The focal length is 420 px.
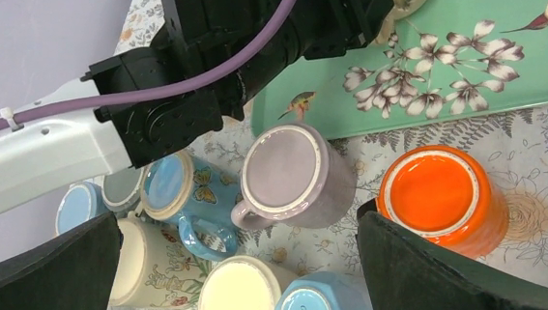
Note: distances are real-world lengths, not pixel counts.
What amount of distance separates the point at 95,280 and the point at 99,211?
49.0 centimetres

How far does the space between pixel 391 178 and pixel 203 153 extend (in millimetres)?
326

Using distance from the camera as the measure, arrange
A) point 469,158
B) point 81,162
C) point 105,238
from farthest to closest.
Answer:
point 469,158, point 81,162, point 105,238

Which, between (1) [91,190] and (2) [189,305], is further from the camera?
(1) [91,190]

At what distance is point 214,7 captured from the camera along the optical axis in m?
0.272

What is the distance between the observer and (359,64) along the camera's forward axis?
50.6 centimetres

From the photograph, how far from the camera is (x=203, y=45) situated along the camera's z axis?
28.4 cm

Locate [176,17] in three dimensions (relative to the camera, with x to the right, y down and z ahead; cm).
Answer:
(-6.4, -8.9, 26.9)

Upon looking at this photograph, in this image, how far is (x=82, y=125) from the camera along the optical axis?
272mm

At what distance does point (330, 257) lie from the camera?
0.450 metres

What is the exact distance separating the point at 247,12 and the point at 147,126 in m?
0.105

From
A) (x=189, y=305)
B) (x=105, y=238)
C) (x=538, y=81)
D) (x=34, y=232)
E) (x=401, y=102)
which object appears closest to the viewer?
(x=105, y=238)

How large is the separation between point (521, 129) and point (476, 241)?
0.127m

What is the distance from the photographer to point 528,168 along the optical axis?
1.247 ft

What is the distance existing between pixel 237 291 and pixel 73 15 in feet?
2.345

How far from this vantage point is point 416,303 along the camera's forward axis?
0.103m

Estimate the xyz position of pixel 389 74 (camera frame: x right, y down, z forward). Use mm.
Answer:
(127, -89, 480)

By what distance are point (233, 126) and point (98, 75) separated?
0.310 meters

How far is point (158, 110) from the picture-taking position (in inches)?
11.45

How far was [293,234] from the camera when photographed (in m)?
0.484

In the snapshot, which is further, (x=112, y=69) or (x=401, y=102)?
(x=401, y=102)

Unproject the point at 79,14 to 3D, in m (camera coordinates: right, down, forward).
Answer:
(-0.406, -0.294, 0.847)
